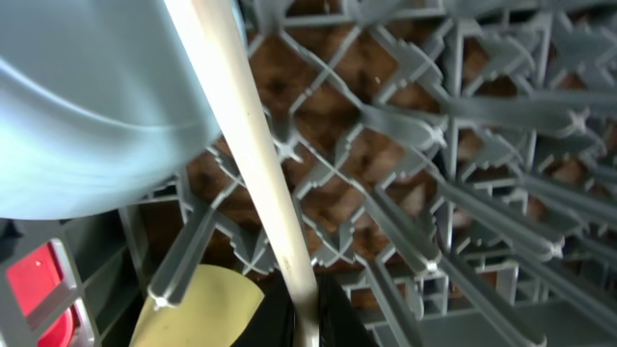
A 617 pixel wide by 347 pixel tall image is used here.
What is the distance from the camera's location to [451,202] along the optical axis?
204mm

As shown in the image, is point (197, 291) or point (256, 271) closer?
point (197, 291)

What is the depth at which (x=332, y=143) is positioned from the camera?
19.3cm

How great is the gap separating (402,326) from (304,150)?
0.360 ft

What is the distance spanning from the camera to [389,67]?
184 mm

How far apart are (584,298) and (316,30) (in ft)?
0.68

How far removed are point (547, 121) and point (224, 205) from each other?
0.563 ft

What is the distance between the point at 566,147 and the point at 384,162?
11.6 centimetres

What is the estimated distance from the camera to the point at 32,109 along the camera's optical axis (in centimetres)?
6.3

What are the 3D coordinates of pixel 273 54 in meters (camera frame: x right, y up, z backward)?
(-0.018, 0.066, -0.175)

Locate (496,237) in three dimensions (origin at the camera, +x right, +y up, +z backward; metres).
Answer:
(0.123, -0.042, -0.199)

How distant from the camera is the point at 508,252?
0.716 feet

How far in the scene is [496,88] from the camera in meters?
0.19

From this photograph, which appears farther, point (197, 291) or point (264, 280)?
point (264, 280)

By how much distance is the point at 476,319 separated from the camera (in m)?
0.22

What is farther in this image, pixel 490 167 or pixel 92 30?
pixel 490 167

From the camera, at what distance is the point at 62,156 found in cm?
7.1
